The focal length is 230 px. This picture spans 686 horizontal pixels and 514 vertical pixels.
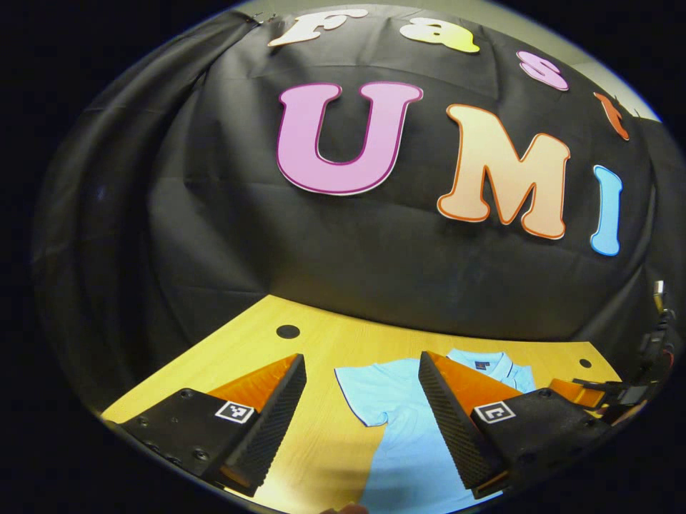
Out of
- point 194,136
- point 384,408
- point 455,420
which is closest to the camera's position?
point 455,420

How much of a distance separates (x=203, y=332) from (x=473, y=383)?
2.696 feet

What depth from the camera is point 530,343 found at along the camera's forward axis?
1.412ft

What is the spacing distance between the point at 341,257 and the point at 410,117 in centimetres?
39.1

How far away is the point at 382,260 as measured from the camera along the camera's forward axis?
19.47 inches

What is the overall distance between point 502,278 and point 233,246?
69.0cm

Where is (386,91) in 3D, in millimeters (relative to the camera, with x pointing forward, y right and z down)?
(360, 80, -408)

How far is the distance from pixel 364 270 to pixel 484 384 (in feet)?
1.421

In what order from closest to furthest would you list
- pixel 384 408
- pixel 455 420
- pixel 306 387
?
pixel 455 420
pixel 384 408
pixel 306 387

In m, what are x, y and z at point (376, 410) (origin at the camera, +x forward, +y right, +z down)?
(0.278, 0.044, 0.272)

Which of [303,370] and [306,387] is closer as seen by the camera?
[303,370]

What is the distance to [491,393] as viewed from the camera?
0.073 metres

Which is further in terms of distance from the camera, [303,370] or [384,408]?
[384,408]

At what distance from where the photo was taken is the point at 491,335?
0.477 meters

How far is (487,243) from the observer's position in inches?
16.42

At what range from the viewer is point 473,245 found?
0.429 metres

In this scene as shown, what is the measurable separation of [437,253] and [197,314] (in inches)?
29.37

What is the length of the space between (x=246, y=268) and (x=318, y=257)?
0.736 ft

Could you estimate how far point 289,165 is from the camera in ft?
1.571

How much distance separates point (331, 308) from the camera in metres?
0.578

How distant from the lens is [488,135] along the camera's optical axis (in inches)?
13.77

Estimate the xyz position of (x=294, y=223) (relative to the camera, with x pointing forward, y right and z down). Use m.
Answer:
(0.520, -0.113, -0.088)

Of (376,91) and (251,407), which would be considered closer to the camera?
(251,407)
